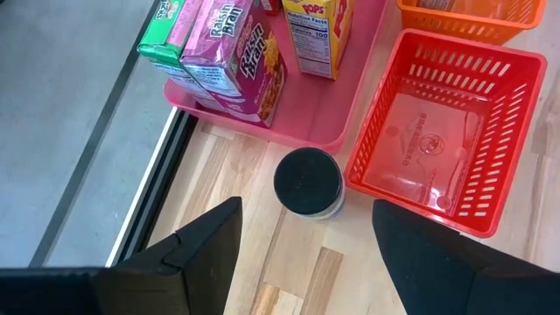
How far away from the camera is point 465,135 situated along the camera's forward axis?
269mm

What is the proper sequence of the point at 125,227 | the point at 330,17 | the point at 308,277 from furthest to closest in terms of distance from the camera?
the point at 125,227, the point at 308,277, the point at 330,17

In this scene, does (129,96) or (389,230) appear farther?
(129,96)

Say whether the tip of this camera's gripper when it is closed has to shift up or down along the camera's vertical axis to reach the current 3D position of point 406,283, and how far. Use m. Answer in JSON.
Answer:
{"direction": "down", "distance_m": 0.018}

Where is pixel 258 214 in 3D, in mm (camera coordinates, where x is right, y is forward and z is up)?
(-25, 298, -57)

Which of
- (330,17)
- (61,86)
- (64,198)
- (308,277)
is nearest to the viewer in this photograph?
(330,17)

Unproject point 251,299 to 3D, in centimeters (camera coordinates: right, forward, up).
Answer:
(-3.1, 27.9, -13.8)

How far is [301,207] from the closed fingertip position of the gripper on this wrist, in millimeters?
72

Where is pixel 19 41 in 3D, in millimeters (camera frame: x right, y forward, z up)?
(-1619, 1731, 733)

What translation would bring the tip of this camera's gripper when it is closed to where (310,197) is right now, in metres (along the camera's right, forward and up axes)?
(0.007, 0.071, -0.004)

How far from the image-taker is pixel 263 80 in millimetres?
267

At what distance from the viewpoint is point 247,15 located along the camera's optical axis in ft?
0.705

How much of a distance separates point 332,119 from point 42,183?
1693 mm

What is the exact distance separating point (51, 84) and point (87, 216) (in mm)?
845

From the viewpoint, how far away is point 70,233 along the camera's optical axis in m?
1.297

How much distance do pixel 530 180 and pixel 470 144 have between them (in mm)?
57

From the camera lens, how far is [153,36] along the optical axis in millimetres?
223

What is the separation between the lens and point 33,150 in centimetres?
148.9

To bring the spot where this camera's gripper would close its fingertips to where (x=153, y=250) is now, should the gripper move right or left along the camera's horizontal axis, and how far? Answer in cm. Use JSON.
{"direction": "left", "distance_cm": 4.0}

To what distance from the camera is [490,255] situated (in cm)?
6.3

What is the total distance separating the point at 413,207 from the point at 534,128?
0.143m

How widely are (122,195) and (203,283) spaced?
1.410 metres

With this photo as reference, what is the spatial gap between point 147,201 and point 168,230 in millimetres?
40

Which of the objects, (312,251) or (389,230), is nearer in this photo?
(389,230)

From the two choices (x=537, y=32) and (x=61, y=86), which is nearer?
(x=537, y=32)

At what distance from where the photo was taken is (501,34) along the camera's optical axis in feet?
0.795

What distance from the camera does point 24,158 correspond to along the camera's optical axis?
1.488 metres
